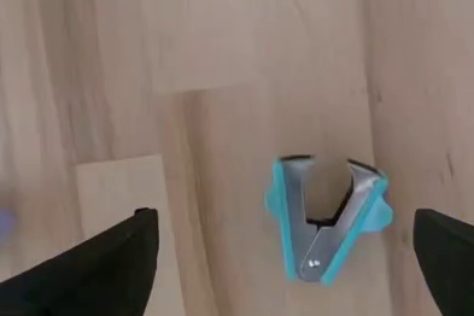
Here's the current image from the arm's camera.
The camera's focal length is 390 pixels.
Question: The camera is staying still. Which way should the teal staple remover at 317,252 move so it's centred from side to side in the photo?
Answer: left

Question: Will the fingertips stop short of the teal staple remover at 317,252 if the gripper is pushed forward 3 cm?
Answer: yes

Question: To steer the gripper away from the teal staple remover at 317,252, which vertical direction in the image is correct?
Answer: up

